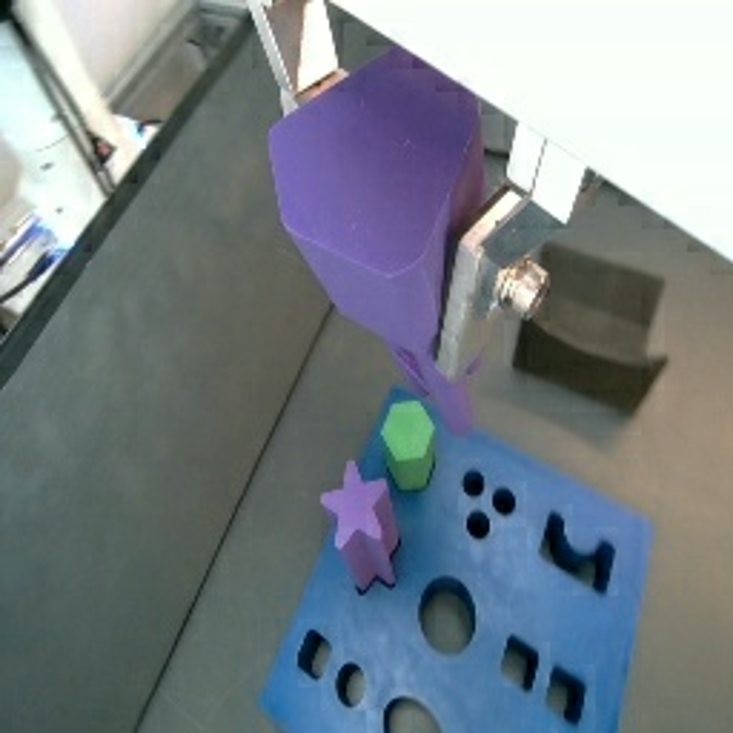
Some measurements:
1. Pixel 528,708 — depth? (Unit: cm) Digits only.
31.0
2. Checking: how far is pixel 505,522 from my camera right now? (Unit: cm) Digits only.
36.1
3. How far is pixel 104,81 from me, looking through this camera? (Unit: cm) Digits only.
81.8
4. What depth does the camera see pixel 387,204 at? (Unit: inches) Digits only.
4.5
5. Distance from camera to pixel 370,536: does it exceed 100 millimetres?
Yes
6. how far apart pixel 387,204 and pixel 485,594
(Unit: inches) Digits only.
11.6
